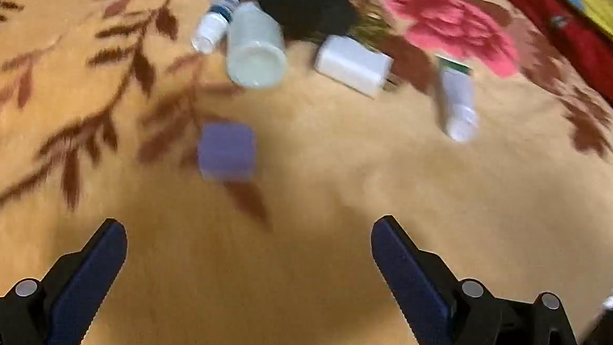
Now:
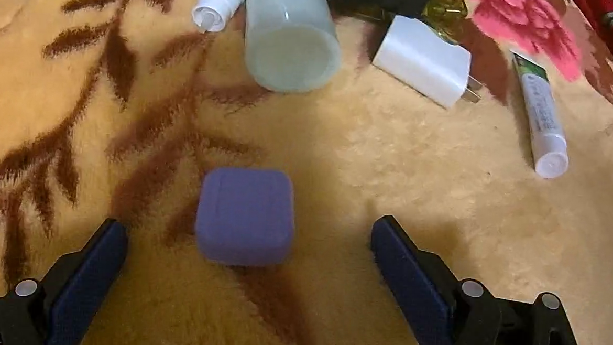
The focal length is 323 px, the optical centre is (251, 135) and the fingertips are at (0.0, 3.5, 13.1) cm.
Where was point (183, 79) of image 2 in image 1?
[187, 81]
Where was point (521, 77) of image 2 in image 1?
[442, 73]
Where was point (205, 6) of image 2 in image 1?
[200, 36]
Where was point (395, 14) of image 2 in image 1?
[332, 36]
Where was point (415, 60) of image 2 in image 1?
[345, 65]
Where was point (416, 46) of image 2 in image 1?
[346, 56]
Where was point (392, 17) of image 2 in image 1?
[330, 38]
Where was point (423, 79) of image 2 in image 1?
[351, 78]
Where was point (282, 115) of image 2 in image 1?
[252, 101]
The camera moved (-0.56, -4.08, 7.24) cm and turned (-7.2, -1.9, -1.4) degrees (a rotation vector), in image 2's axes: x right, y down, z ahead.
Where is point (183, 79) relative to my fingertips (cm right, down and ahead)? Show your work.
Match in image 1: (187, 81)
Lens distortion: small
Corrected for the turn = (187, 81) rotated by (7.2, 1.9, 1.4) degrees = (198, 37)
Parallax in y = 37 - 79 = -42 px
Pixels from centre = 37 - 135 = -98 px
Depth = (focal length * move down - pixels from centre * move ahead) / parallax = (323 * (-4.08) - (-98) * 7.24) / (-42) = (-1317.84 - (-709.52)) / (-42) = -608.32 / (-42) = 14.5 cm
Right of the camera = (x - centre x) * depth / focal length = (183 - 251) * 14.5 / 323 = -3.1 cm
Down from the camera = (y - centre y) * depth / focal length = (79 - 135) * 14.5 / 323 = -2.5 cm
From the fingertips = (right, down, depth) - fingertips = (-3.1, -2.5, 14.5) - (0.0, 3.5, 13.1) = (-3.1, -6.0, 1.4) cm
If I closed now, would that point be between the fingertips? no
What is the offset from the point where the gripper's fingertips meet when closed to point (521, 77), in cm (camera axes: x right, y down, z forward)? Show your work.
Match in image 1: (442, 73)
Lens distortion: too large to triangulate
Depth by eye: about 16.1 cm
Right of the camera: about 18.5 cm
Down from the camera: about -4.0 cm
From the fingertips = (right, down, depth) - fingertips = (18.5, -4.0, 16.1) - (0.0, 3.5, 13.1) = (18.5, -7.5, 3.0) cm
If I closed now, would that point be between the fingertips? no
